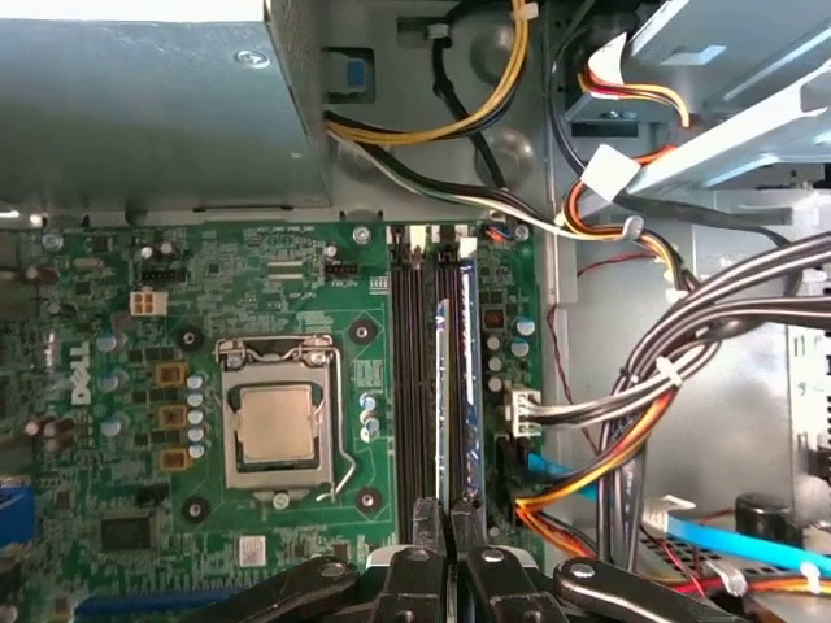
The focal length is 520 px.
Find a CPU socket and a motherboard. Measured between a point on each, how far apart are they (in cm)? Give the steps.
CPU socket: at (281, 382), depth ≈ 22.3 cm
Motherboard: at (200, 414), depth ≈ 21.7 cm
Difference across the image ≈ 3.5 cm
Depth difference = 22.3 - 21.7 = 0.6 cm
Straight-line distance = √(difference across the image² + depth difference²) = √(3.5² + 0.6²) = 3.6 cm
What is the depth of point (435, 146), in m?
0.25
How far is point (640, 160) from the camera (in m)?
0.18
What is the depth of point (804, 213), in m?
0.21
